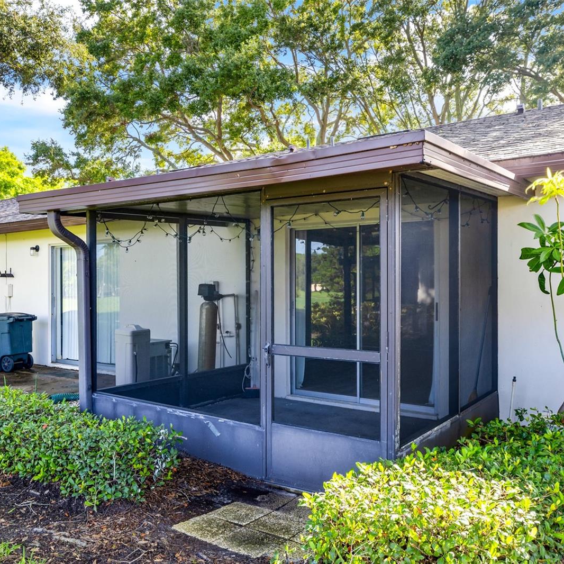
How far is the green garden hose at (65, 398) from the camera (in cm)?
645.7
